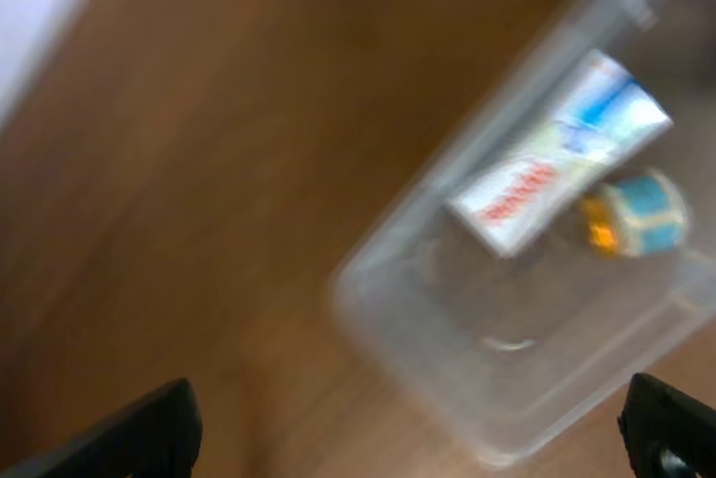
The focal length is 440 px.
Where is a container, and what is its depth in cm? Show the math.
Location: (512, 337)
Edge pixels: (483, 109), (706, 322)
Apparent size = √((706 - 483)² + (322 - 109)²) = 308 px
Real size ≈ 20.5 cm
Depth = focal length × real size / apparent size = 440 × 20.5 / 308 = 29.3 cm
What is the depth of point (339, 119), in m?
0.332
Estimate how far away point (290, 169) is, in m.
0.346
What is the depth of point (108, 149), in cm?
38.7
